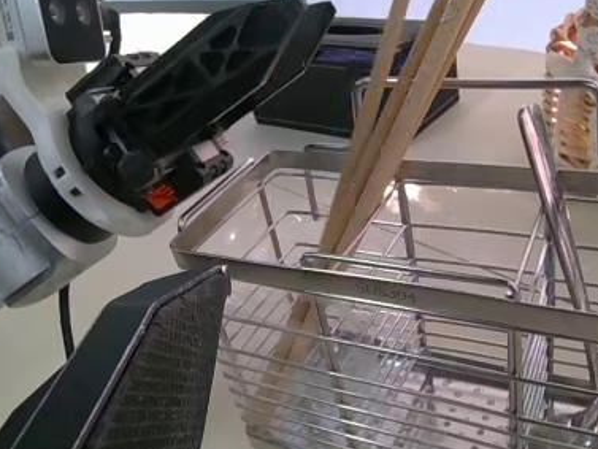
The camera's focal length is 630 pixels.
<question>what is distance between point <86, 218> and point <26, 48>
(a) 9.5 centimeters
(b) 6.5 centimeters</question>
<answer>b</answer>
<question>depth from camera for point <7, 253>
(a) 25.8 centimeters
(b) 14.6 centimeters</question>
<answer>a</answer>
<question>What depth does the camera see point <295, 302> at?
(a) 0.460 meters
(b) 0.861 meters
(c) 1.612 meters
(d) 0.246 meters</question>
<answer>d</answer>
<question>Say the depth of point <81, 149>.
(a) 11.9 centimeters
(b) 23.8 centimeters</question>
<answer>b</answer>
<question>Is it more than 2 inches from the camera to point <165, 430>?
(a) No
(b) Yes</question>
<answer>b</answer>
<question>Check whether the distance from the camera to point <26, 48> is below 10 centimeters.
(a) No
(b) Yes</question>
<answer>a</answer>
